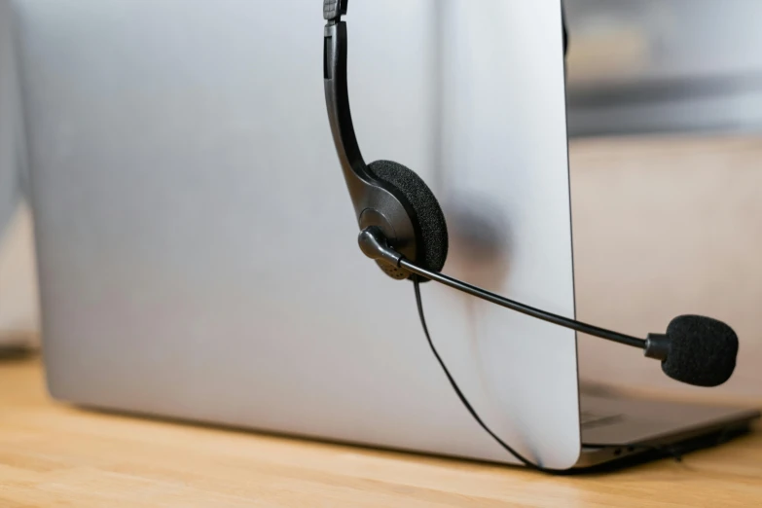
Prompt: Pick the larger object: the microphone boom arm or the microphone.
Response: The microphone.

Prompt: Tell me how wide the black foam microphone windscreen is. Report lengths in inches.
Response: About 1.1 in.

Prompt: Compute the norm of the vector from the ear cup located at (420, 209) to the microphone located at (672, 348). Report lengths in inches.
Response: About 4.7 in.

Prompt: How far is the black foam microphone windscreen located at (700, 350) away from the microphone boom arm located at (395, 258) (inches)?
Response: About 5.0 in.

